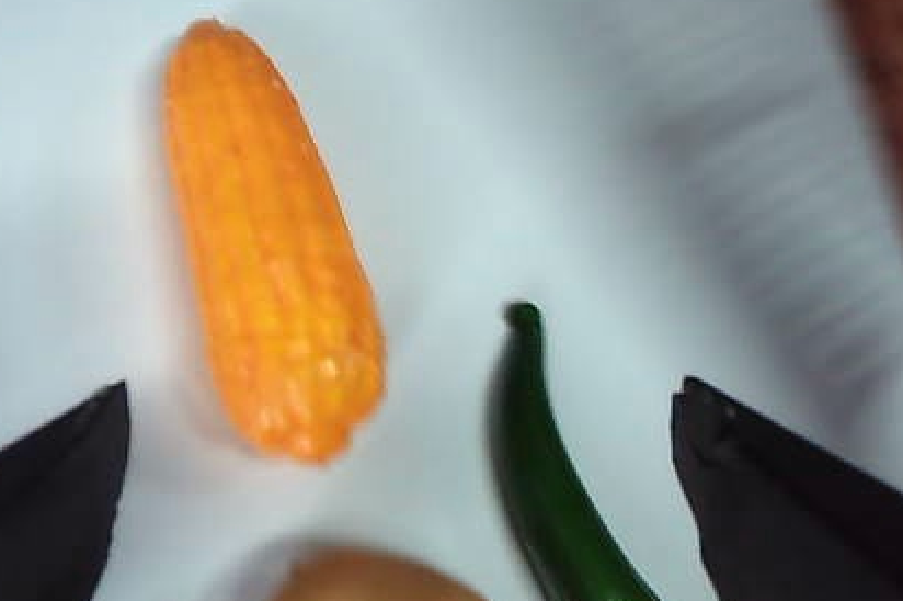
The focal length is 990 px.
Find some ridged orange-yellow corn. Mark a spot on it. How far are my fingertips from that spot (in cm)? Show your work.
Where the fingertips would meet: at (404, 415), depth ≈ 13.3 cm
Ridged orange-yellow corn: at (292, 334), depth ≈ 25.7 cm
Forward = object depth - fingertip depth = 25.7 - 13.3 = 12.4 cm
Right of the fingertips ≈ -2.9 cm
Down from the fingertips ≈ 0.4 cm
Straight-line distance = sqrt(forward^2 + right^2 + down^2) = sqrt(12.4^2 + (-2.9)^2 + 0.4^2) = 12.7 cm
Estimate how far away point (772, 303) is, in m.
0.379
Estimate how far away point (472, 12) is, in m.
0.393
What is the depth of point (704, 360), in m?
0.359
